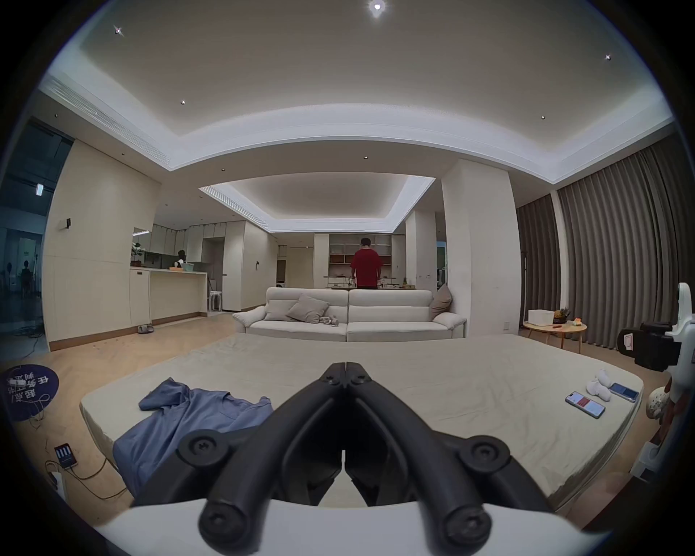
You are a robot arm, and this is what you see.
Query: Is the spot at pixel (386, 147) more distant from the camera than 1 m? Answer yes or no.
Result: yes
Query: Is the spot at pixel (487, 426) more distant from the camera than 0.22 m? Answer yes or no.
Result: yes
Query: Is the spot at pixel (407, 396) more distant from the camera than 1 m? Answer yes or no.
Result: no
